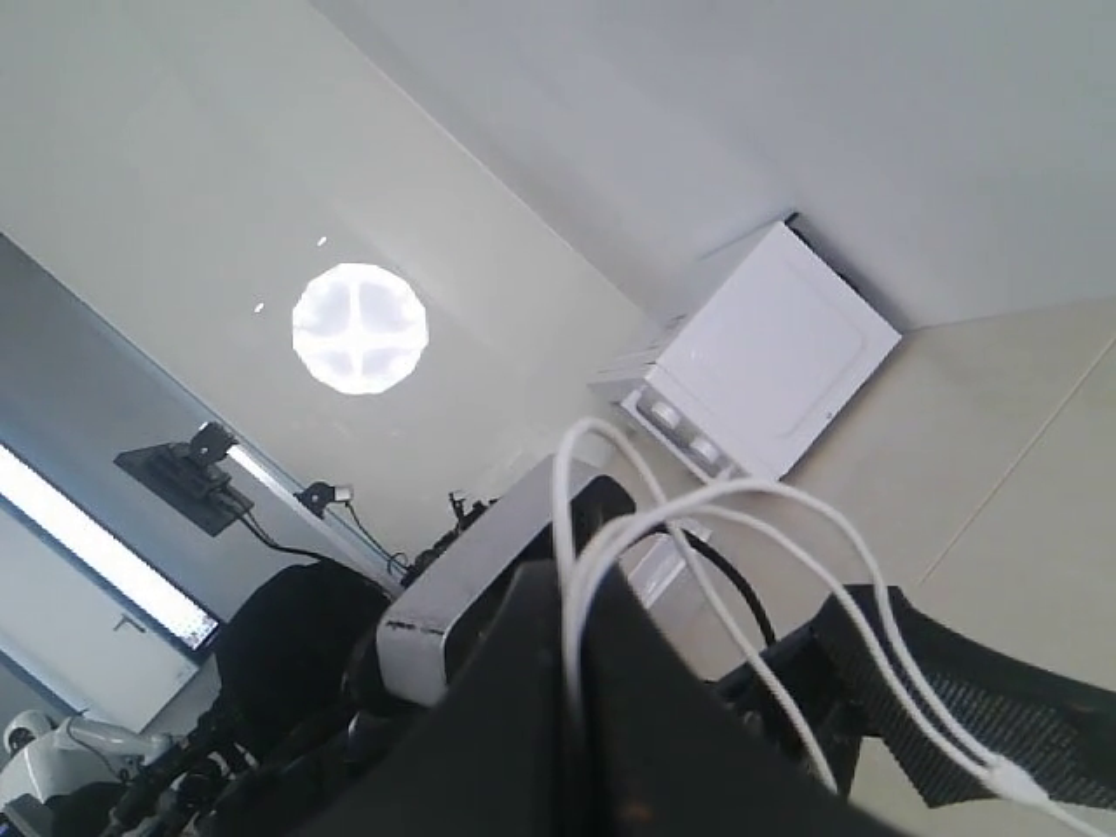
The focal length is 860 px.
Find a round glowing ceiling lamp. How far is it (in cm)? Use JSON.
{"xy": [361, 335], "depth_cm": 218.2}
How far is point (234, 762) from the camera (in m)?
1.710
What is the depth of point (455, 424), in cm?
222.3
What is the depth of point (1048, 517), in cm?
75.6
